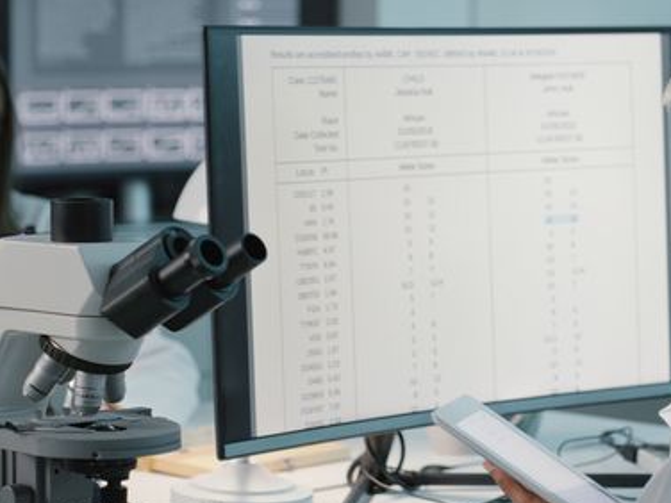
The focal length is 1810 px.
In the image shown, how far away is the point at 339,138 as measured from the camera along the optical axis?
1.73 m

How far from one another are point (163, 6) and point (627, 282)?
7.28 feet

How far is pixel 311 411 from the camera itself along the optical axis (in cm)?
172

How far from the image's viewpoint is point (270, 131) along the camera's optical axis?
1680 mm

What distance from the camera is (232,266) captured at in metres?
1.35

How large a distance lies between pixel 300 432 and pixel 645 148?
49cm

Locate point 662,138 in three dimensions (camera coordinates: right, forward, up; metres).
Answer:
(0.35, 1.90, 0.12)

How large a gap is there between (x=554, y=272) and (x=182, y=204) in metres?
0.39

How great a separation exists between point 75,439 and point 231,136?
37cm

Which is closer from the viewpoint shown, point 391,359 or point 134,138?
point 391,359

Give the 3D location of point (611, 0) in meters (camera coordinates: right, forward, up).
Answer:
(0.56, 3.68, 0.51)

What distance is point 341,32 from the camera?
5.66 ft

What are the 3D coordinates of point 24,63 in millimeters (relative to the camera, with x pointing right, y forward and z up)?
(-645, 3816, 391)

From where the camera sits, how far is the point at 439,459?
6.69 feet

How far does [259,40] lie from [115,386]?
0.35 metres

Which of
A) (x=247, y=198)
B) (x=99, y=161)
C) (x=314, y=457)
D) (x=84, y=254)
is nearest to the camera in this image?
(x=84, y=254)

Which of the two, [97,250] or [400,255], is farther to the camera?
[400,255]

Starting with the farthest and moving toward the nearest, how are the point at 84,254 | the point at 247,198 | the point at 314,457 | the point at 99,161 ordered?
1. the point at 99,161
2. the point at 314,457
3. the point at 247,198
4. the point at 84,254

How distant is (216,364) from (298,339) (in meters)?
0.09

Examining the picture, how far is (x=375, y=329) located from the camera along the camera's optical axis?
69.0 inches

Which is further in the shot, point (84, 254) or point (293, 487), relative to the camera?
point (293, 487)

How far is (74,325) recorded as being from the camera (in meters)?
1.41

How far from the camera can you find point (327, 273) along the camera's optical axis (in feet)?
5.65
